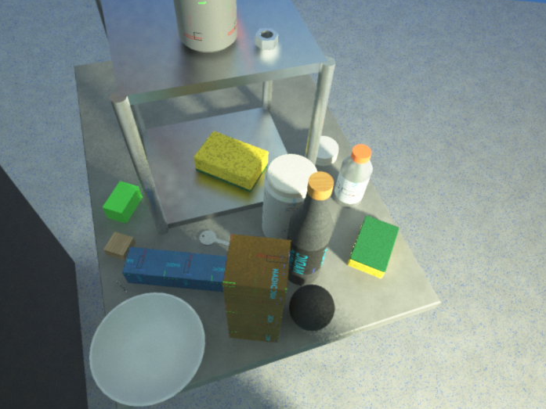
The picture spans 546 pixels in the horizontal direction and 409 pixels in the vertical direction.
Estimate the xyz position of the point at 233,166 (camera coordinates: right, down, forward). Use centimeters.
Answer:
(-6.8, -6.5, 73.2)

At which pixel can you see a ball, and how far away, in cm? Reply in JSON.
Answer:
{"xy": [312, 307], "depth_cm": 58.0}

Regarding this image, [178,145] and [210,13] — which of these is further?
[178,145]

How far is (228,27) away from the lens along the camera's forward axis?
50.9 cm

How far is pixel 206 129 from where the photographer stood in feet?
2.729

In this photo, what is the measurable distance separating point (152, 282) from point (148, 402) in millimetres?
181

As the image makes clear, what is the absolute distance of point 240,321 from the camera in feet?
1.802

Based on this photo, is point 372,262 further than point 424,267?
No

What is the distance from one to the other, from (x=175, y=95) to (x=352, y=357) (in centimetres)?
118.4

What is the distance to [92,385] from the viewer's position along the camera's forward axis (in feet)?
4.354

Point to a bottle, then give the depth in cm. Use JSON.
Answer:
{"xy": [353, 177], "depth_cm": 68.6}

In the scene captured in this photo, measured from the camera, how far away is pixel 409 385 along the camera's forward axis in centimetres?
136.9

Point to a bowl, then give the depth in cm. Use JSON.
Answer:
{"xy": [146, 349], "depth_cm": 59.6}

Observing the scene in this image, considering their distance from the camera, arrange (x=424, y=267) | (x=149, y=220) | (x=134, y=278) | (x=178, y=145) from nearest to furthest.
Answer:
(x=134, y=278), (x=149, y=220), (x=178, y=145), (x=424, y=267)

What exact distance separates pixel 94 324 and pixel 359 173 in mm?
1165

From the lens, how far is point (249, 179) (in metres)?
0.720

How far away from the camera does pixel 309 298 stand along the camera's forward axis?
1.920 feet

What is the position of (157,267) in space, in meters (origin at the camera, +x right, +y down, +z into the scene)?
(-0.173, 0.094, 0.632)

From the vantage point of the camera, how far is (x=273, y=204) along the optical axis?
2.015 ft

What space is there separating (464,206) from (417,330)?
0.621m

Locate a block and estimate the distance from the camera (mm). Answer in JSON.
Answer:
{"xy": [122, 202], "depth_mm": 704}
